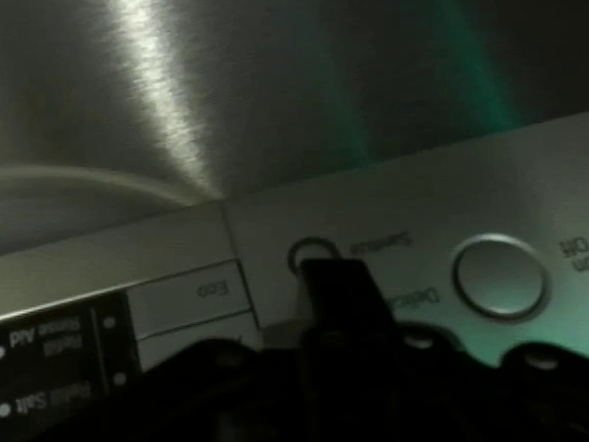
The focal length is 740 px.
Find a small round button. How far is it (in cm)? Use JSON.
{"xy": [497, 268], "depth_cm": 18.0}
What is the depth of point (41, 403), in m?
0.176
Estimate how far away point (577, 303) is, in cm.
17.3
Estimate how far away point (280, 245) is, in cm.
18.9
